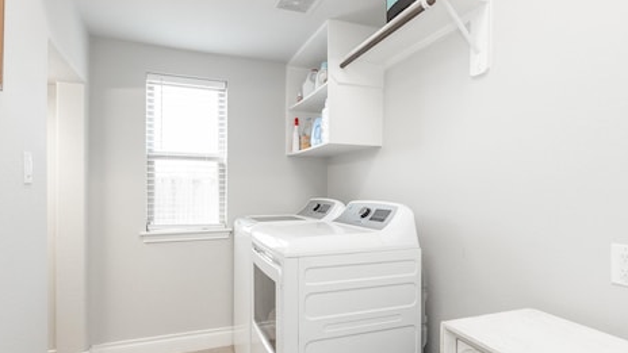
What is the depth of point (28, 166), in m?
1.37
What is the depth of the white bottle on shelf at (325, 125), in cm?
218.2
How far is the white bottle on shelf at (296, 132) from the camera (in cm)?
280.1
